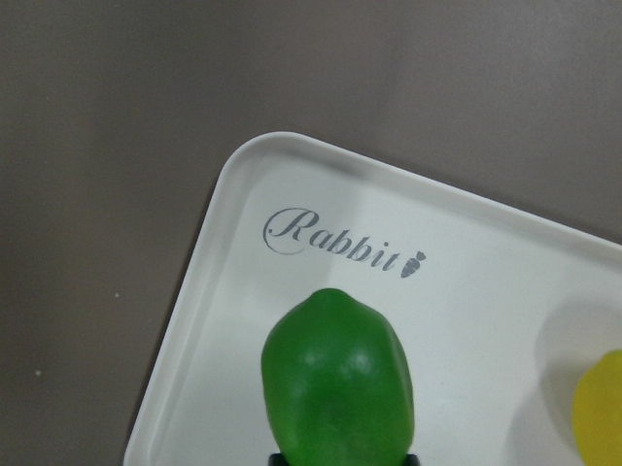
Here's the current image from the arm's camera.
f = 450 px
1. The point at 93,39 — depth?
Approx. 247 millimetres.
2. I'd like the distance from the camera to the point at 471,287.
Approx. 246 millimetres.
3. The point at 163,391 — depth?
Approx. 246 millimetres.
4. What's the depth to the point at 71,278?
Approx. 251 millimetres.
